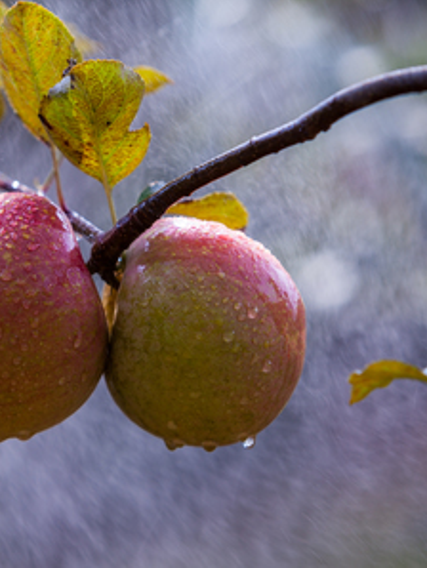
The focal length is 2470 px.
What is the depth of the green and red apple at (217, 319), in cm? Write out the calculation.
Endpoints: (207, 221), (207, 450)
True size ≈ 7.6 cm
Size in pixels = 450 - 221 = 229 px
Depth = focal length × true size / size in pixels = 2470 × 7.6 / 229 = 82.0 cm
